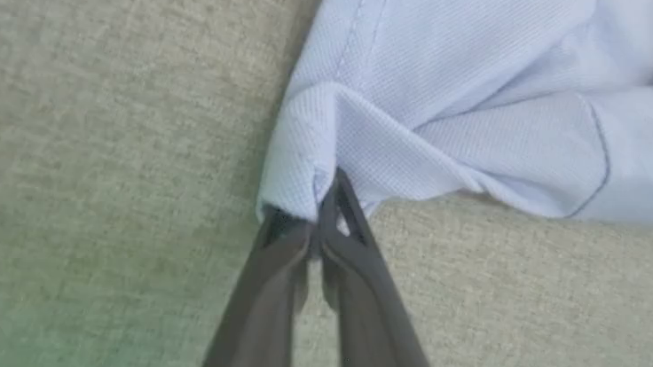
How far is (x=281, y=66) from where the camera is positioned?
10.4 centimetres

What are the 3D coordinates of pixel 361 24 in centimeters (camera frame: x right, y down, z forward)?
(0.9, -4.1, 11.0)

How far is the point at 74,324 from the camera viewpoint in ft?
0.300

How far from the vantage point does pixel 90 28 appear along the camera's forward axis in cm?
8.5

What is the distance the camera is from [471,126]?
4.93 inches

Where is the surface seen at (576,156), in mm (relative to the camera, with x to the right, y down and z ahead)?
(75, -8, 134)

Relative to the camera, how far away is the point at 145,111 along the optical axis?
0.092 meters

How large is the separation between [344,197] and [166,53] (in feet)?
0.167

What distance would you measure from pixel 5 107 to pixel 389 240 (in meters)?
0.096

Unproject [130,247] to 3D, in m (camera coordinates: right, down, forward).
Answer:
(-0.043, 0.014, 0.094)

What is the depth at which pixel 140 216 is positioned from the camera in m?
0.094

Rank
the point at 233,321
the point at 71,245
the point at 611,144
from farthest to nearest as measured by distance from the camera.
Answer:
the point at 611,144 > the point at 71,245 > the point at 233,321

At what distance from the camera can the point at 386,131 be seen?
11.0 centimetres

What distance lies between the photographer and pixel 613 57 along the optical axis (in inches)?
6.23

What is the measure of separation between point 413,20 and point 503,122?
41 millimetres

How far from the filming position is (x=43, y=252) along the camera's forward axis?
87 mm

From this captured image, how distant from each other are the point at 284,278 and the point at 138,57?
0.185ft

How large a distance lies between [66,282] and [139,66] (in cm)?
4.9

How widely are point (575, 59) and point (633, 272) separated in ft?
0.288

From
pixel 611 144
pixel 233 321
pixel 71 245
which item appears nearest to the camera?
pixel 233 321

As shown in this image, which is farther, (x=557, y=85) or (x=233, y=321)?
(x=557, y=85)

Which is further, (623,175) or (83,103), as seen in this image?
(623,175)

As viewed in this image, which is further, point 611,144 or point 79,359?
point 611,144
